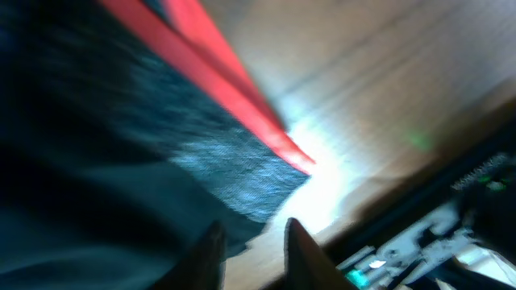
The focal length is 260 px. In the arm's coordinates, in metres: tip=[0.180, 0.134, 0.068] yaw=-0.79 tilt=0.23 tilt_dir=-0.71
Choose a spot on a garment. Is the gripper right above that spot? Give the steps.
Garment: at (133, 164)
Where the gripper would land: (227, 148)
Gap right in the picture ≈ -0.058 m
Gap up in the picture ≈ -0.005 m
Picture right, in the arm's axes = (cos(yaw), sin(yaw)) = (cos(-0.79), sin(-0.79)) = (0.704, -0.710)
Picture up, in the arm's axes = (-sin(yaw), cos(yaw)) = (0.710, 0.704)
Move = gap right × picture right + gap up × picture up = -0.058 × (0.704, -0.710) + (-0.005) × (0.710, 0.704) = (-0.044, 0.038) m
New position = tip + move = (0.180, 0.134) + (-0.044, 0.038) = (0.136, 0.172) m
Distance to move = √((-0.044)² + 0.038²) = 0.058 m
Lined up (within 0.02 m)? 0.058 ≥ 0.02, so no
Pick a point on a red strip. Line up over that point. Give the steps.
Red strip: at (169, 45)
Where the gripper would land: (227, 148)
Gap right in the picture ≈ -0.029 m
Gap up in the picture ≈ 0.062 m
Picture right, in the arm's axes = (cos(yaw), sin(yaw)) = (cos(-0.79), sin(-0.79)) = (0.704, -0.710)
Picture up, in the arm's axes = (-sin(yaw), cos(yaw)) = (0.710, 0.704)
Move = gap right × picture right + gap up × picture up = -0.029 × (0.704, -0.710) + 0.062 × (0.710, 0.704) = (0.024, 0.064) m
New position = tip + move = (0.180, 0.134) + (0.024, 0.064) = (0.204, 0.198) m
Distance to move = √(0.024² + 0.064²) = 0.068 m
Lined up to begin with (within 0.02 m)? 0.068 ≥ 0.02, so no
